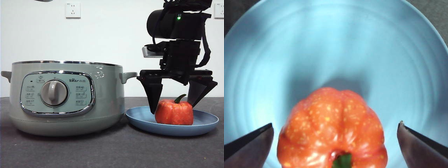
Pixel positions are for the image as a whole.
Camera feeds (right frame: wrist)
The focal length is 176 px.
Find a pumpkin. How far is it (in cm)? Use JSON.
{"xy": [333, 133], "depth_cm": 11.0}
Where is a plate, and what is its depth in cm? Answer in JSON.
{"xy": [333, 47], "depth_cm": 16.2}
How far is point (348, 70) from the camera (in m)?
0.17
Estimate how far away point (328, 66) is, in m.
0.16
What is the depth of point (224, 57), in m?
0.14
